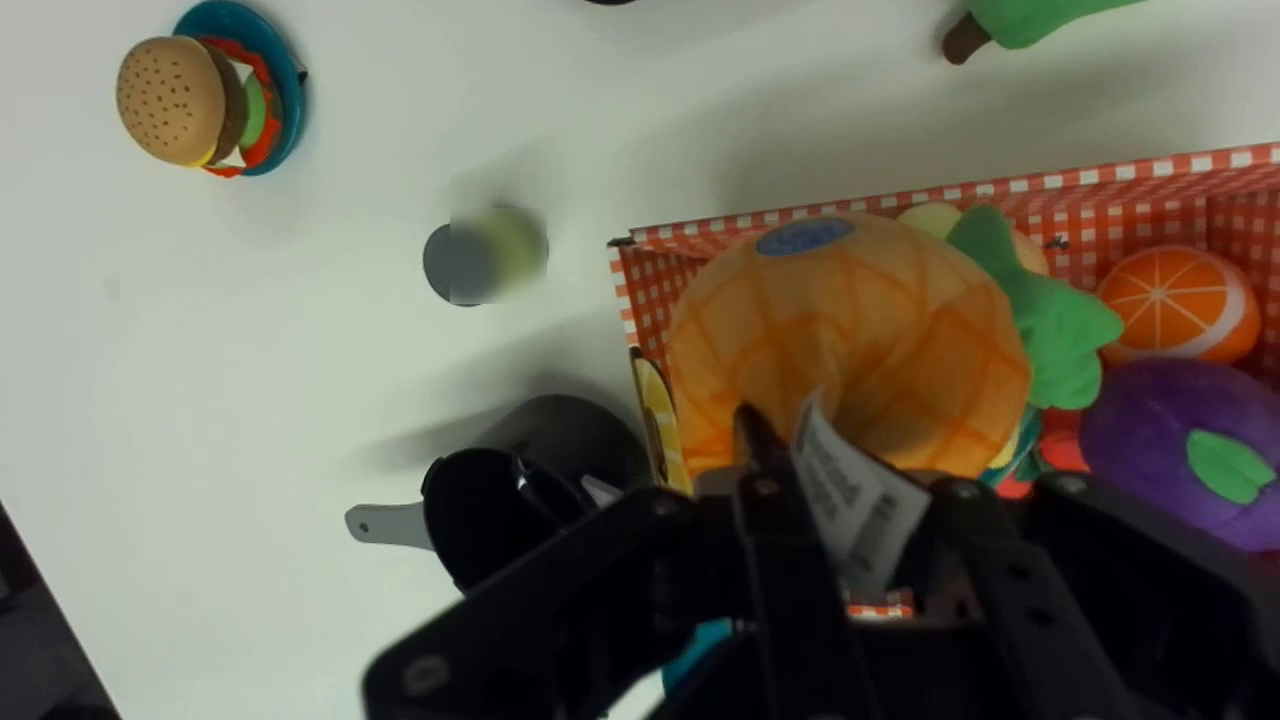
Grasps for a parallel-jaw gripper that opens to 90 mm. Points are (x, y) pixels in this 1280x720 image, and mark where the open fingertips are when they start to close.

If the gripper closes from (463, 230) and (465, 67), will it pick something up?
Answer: No

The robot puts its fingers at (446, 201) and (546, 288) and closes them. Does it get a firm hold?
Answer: Yes

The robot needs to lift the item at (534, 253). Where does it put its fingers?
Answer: [[466, 197], [513, 310]]

